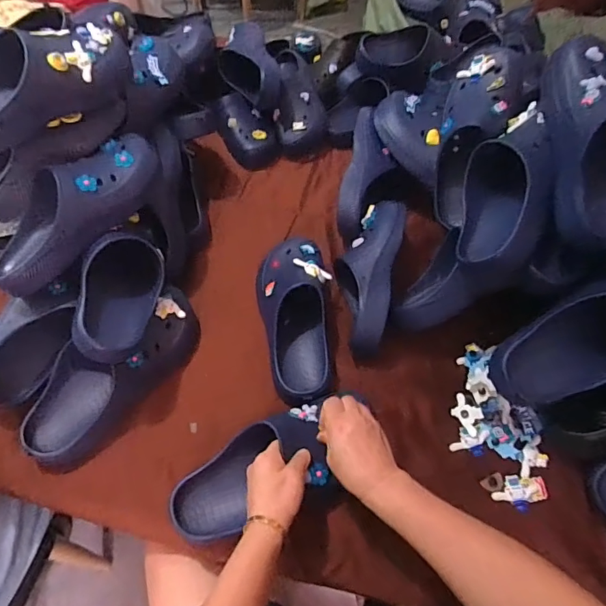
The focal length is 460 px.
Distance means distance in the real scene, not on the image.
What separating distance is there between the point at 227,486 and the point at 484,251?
0.44 meters

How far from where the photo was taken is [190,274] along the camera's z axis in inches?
30.21

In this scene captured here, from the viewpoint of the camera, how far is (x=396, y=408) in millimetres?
672

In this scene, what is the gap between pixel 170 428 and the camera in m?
0.64

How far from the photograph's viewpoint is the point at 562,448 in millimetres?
629

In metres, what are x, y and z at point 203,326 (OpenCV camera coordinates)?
(-0.159, 0.038, 0.732)

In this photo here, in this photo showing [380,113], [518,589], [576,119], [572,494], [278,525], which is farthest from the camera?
[380,113]

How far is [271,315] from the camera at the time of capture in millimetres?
684

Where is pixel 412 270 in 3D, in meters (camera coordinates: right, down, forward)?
(0.198, -0.059, 0.837)

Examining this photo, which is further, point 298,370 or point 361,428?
point 298,370

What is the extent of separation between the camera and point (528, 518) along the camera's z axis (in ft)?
1.95

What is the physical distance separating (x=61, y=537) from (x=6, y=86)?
1010mm

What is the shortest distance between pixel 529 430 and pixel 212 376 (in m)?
0.46

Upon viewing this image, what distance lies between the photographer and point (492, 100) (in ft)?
2.31

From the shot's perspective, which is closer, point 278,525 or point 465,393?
point 278,525

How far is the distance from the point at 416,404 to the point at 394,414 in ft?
0.12

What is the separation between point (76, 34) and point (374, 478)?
0.70m

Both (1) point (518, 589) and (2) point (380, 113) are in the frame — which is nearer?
(1) point (518, 589)

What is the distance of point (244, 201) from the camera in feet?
2.95

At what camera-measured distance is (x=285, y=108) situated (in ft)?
3.08

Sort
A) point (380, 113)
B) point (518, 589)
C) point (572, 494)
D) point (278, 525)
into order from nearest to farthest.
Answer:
point (518, 589)
point (278, 525)
point (572, 494)
point (380, 113)

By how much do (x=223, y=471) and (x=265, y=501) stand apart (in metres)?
0.09

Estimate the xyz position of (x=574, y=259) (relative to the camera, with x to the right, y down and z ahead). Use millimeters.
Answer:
(344, -54, 593)
